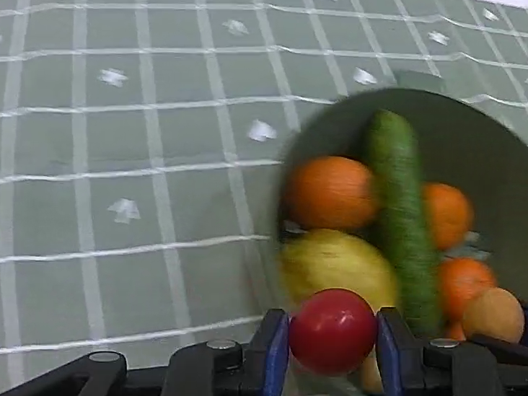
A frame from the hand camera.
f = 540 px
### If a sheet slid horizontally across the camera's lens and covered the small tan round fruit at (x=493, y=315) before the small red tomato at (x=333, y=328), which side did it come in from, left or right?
right

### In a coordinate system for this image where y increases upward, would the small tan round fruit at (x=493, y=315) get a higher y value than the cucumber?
no

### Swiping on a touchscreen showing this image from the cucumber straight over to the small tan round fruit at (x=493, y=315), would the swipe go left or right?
right

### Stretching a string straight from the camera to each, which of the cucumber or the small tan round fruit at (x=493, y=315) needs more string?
the cucumber

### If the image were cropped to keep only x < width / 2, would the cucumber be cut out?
yes

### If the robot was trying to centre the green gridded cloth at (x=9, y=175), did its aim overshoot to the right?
yes

